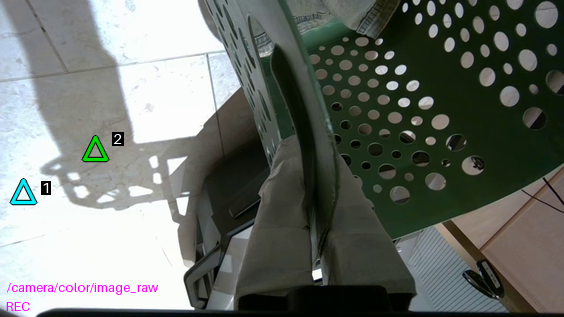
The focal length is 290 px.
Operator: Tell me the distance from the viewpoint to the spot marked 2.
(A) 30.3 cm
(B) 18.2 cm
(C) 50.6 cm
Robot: C
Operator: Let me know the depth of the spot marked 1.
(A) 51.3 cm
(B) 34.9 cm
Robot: A
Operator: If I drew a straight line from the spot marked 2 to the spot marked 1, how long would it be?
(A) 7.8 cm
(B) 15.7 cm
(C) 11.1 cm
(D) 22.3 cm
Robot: B
